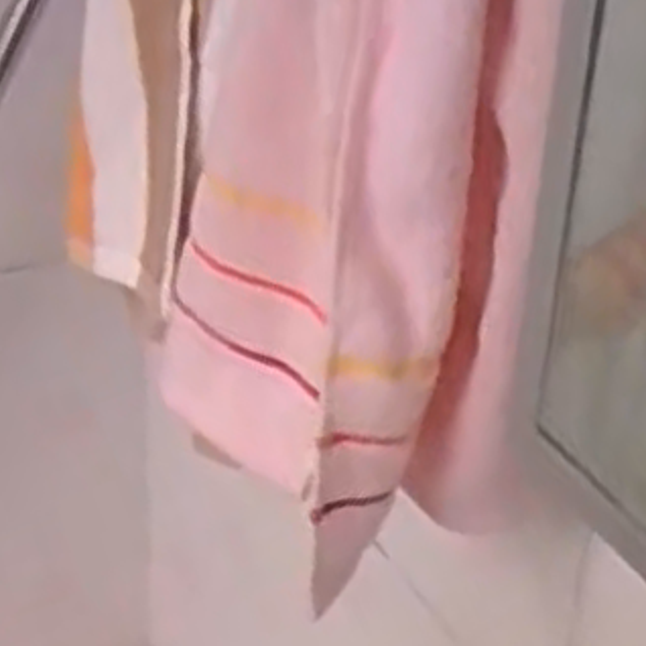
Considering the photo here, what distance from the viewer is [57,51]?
3.158 feet

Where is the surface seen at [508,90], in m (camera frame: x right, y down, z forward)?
(0.067, -0.083, 0.514)

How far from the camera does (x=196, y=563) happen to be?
1.252 meters

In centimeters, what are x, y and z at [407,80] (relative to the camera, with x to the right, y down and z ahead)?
(3.0, -8.6, 51.3)

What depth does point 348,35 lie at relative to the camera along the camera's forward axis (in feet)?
1.698

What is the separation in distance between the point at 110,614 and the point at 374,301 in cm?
93.8

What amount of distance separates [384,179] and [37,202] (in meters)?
0.629

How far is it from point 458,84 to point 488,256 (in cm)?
7.3

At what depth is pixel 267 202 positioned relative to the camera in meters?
0.585

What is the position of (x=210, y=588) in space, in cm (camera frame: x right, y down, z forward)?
(-9.4, 22.2, 123.4)

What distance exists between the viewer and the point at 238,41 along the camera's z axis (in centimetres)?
59.5

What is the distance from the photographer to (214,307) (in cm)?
63.6

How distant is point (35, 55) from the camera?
97.8 cm

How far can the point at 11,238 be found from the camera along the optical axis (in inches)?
45.04

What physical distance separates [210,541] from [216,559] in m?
0.016

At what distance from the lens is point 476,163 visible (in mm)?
528
